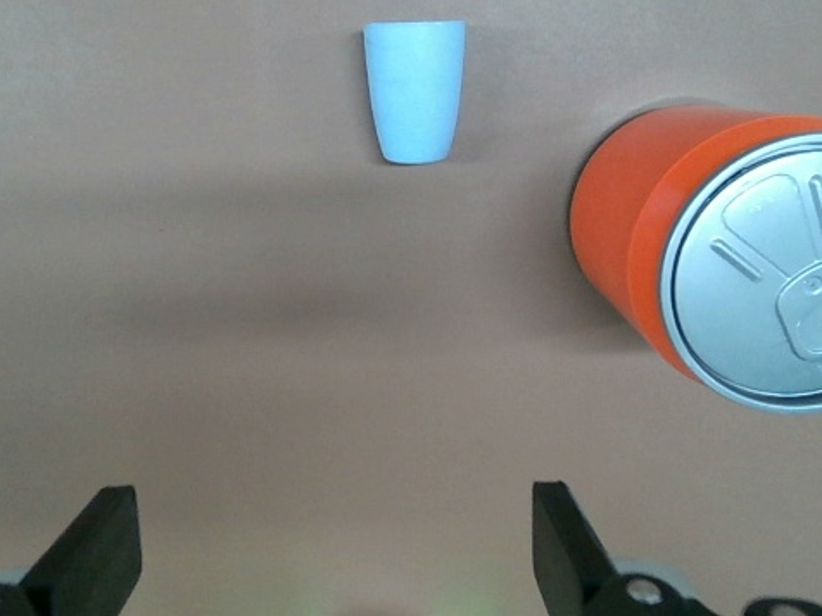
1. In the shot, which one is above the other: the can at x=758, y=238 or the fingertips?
The can at x=758, y=238.
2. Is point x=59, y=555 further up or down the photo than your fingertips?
Down.
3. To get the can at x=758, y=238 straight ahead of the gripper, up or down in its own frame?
Up.
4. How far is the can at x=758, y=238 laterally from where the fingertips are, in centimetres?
Right by 22 cm.
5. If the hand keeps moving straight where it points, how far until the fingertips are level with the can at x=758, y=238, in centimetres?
21 cm.
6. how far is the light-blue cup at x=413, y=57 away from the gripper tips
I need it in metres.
0.38 m.
